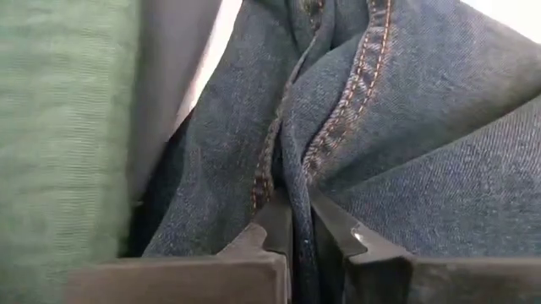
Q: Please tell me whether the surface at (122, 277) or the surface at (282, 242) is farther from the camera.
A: the surface at (282, 242)
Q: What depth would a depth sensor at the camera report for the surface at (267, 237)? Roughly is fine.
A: 7 cm
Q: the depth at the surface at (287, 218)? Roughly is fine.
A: 8 cm
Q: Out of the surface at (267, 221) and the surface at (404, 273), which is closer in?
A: the surface at (404, 273)
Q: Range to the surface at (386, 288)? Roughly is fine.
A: 4 cm
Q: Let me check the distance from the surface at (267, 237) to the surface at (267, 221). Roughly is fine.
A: 1 cm
